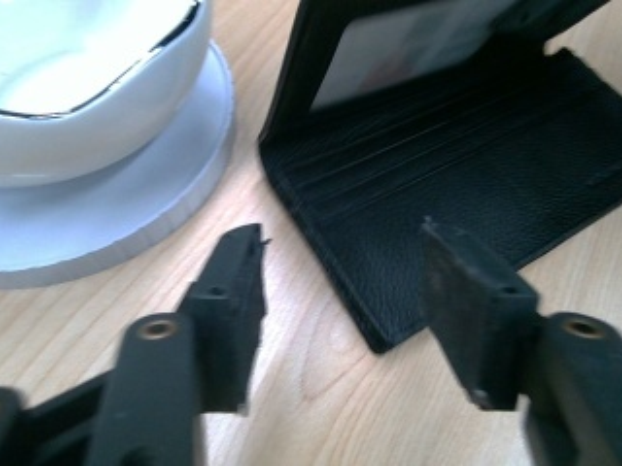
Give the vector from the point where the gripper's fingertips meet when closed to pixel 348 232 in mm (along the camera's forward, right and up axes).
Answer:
(59, 8, 8)

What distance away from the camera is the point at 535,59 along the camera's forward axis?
9.29 inches

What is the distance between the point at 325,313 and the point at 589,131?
0.167 meters

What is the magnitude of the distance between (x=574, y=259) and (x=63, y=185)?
21.9cm

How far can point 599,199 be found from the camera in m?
0.196

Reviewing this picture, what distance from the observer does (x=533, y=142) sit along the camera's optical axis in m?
0.207

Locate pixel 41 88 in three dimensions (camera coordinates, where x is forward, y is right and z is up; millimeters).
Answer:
(186, -121, 65)

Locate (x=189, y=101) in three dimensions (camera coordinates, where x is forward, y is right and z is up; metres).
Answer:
(0.196, -0.057, 0.061)

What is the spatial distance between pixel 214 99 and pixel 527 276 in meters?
0.161

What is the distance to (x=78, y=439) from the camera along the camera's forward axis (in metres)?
0.060

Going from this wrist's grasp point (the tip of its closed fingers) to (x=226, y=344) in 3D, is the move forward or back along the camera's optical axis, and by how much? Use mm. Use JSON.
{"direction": "back", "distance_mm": 41}

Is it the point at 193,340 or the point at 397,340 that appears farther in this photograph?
the point at 397,340

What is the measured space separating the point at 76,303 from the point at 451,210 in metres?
0.156

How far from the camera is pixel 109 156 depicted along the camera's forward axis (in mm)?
139

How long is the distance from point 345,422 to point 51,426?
0.107 m

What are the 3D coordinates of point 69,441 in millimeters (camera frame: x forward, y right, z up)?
(60, -35, -30)

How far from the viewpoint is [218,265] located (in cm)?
8.4

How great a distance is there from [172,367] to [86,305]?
0.118 metres

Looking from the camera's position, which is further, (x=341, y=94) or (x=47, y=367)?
(x=341, y=94)

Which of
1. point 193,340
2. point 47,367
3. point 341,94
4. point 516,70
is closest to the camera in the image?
point 193,340

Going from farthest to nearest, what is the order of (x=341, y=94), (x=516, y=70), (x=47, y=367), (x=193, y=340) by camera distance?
(x=516, y=70) > (x=341, y=94) > (x=47, y=367) > (x=193, y=340)

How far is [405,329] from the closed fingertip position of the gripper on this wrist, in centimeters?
5.7

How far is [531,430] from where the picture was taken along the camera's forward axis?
7.1cm

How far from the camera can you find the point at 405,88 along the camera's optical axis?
7.99 inches

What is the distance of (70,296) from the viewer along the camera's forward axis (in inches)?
6.27

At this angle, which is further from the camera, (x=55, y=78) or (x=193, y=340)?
(x=55, y=78)

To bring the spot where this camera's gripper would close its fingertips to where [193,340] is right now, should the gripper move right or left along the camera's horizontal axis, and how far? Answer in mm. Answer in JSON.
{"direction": "left", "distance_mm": 26}
